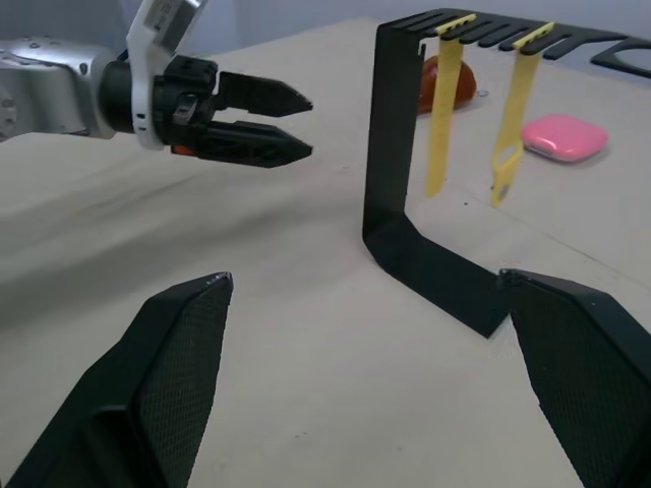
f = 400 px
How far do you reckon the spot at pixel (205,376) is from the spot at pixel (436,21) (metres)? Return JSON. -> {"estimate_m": 0.22}
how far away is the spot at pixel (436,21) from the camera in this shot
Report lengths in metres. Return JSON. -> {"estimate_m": 0.22}
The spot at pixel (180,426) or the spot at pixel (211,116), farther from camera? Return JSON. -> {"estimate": "spot at pixel (211,116)"}
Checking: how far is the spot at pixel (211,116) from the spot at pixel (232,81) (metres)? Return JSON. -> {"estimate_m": 0.06}
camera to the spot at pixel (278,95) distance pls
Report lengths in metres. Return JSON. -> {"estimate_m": 0.33}
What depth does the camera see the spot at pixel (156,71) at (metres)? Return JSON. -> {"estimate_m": 0.26}
